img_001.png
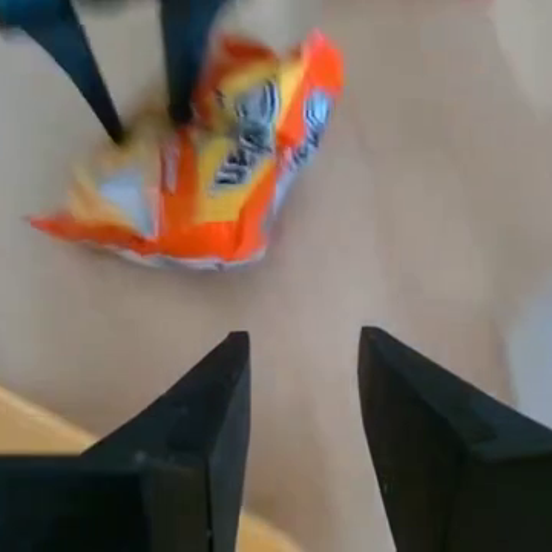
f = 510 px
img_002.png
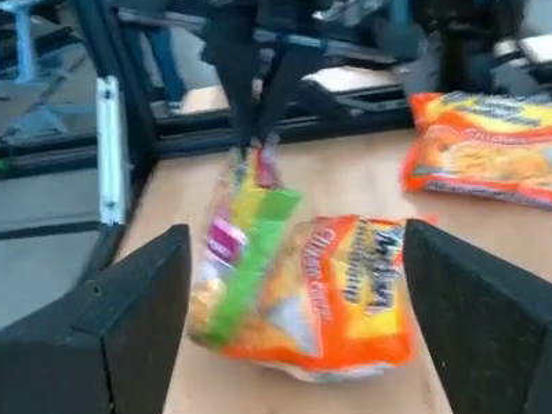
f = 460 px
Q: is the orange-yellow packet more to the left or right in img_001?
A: left
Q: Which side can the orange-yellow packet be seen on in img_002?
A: right
